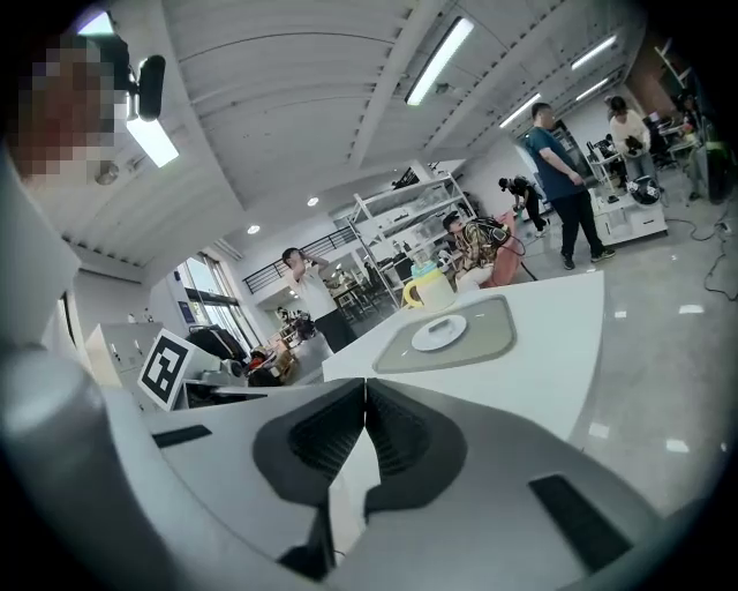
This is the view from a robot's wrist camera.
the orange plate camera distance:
no orange plate visible
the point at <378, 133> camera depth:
2.21 metres
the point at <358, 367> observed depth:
0.54 metres
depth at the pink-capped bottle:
no pink-capped bottle in view
